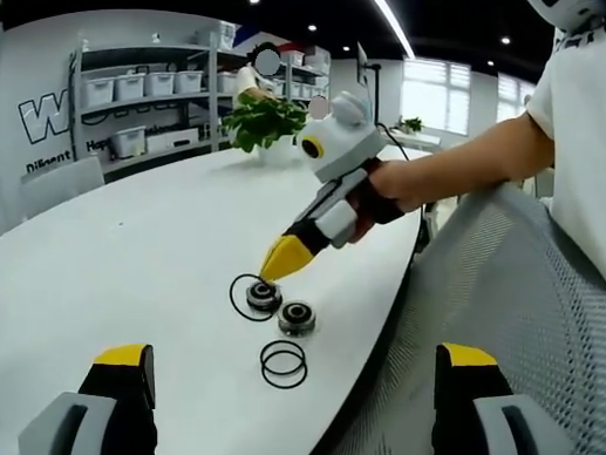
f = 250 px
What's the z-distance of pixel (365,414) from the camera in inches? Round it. 7 in
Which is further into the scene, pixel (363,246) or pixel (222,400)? pixel (363,246)
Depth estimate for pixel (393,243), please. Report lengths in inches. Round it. 17 in
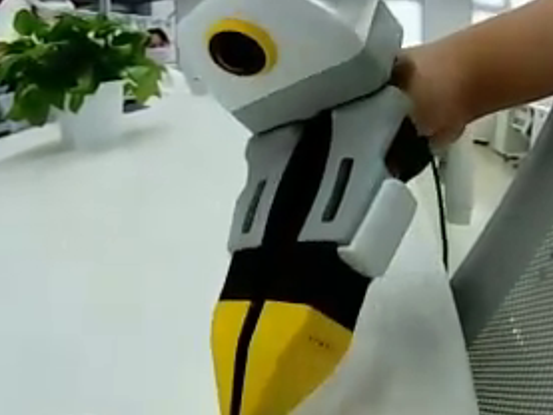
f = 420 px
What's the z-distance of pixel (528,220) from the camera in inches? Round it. 9 in
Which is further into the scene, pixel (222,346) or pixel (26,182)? pixel (26,182)
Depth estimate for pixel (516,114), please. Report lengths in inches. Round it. 179 in
